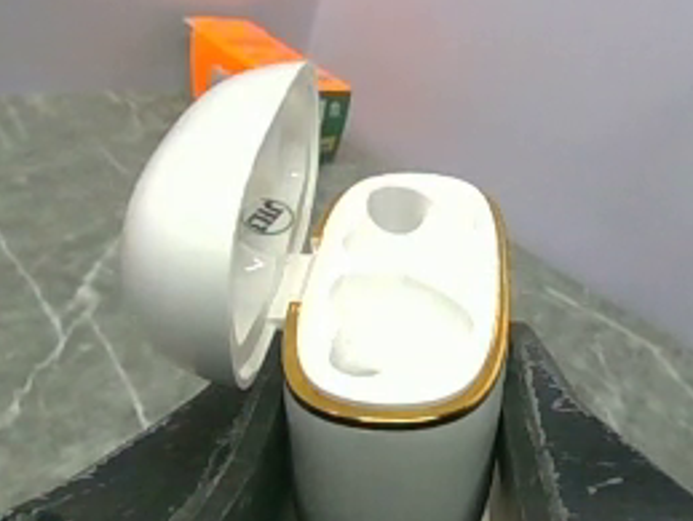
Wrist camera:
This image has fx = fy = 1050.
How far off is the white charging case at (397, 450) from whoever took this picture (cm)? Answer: approx. 10.6 centimetres
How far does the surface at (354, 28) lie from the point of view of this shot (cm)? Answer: approx. 99.5 centimetres
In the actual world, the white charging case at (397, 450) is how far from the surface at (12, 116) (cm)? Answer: approx. 76.8 centimetres
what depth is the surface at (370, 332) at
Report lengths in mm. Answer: approx. 114 millimetres
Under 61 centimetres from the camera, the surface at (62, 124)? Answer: no
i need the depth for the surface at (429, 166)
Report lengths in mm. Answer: approx. 963 millimetres
